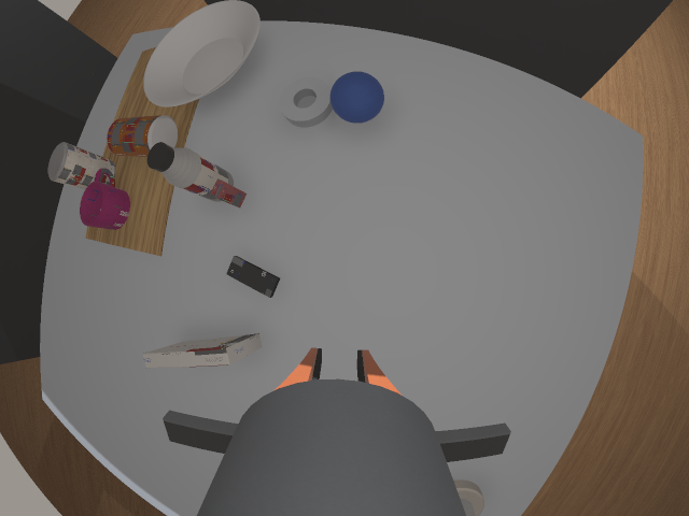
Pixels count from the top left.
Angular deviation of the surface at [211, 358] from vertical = 90 deg
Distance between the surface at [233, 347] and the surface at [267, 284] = 4 inches
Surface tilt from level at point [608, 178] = 0 deg
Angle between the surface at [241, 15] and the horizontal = 48 deg
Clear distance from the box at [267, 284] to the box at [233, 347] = 2 inches
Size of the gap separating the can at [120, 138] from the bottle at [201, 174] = 3 inches
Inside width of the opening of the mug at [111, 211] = 3 inches
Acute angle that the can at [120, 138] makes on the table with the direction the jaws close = 11 deg
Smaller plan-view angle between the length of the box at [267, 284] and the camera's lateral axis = 24 deg
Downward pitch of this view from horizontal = 81 deg
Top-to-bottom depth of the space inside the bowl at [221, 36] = 2 inches
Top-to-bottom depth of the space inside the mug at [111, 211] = 2 inches
